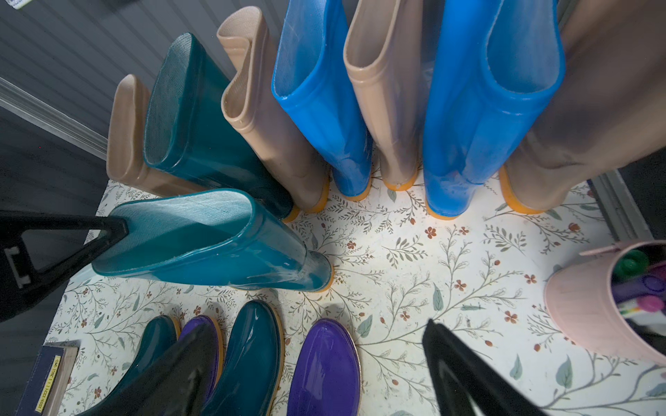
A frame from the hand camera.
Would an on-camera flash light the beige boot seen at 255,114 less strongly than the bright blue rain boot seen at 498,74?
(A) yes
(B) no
A
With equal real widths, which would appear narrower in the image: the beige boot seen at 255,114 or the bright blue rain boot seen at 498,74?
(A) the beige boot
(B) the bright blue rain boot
A
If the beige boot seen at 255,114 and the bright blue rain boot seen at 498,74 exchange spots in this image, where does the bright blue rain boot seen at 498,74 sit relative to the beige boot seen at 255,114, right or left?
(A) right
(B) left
B
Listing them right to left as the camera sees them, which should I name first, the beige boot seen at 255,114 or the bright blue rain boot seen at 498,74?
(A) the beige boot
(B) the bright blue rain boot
B
